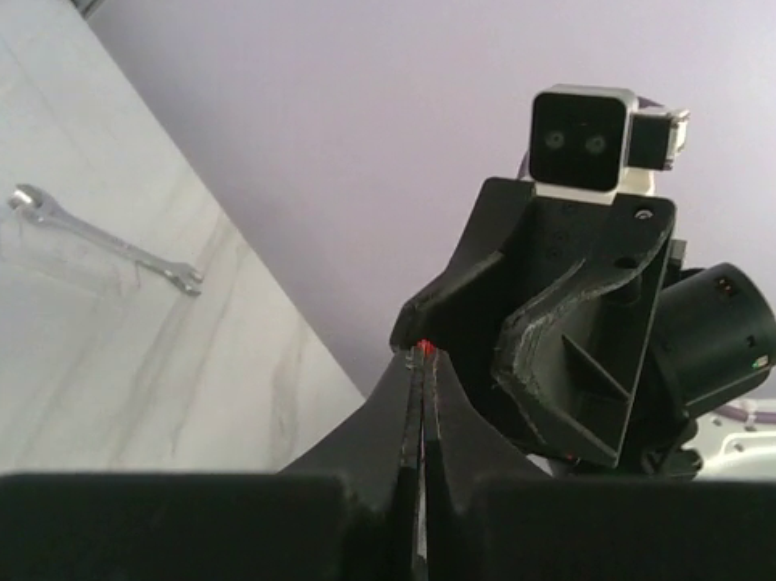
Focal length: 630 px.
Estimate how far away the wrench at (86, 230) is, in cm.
49.5
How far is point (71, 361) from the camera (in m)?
0.402
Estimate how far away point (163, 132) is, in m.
0.703
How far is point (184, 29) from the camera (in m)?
0.752
